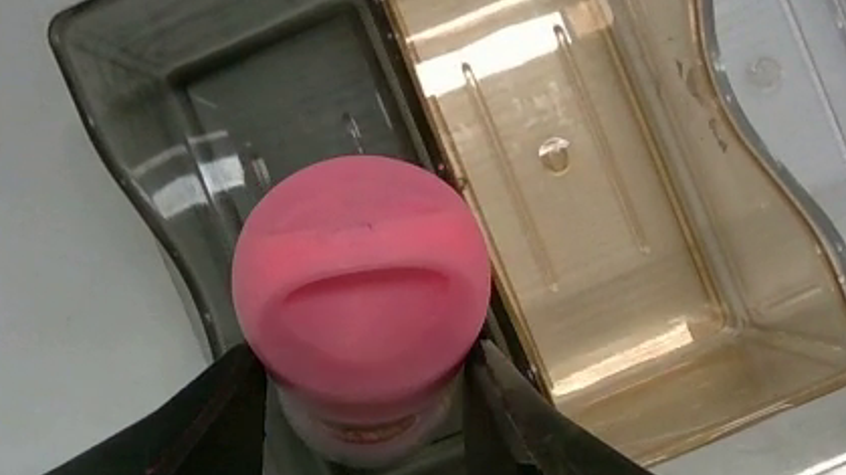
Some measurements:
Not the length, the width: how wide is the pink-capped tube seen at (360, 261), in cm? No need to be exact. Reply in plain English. From the image, the width of the pink-capped tube seen at (360, 261) is estimated at 4 cm.
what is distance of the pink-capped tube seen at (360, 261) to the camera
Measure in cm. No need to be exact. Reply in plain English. Looking through the camera, the pink-capped tube seen at (360, 261) is about 12 cm away.
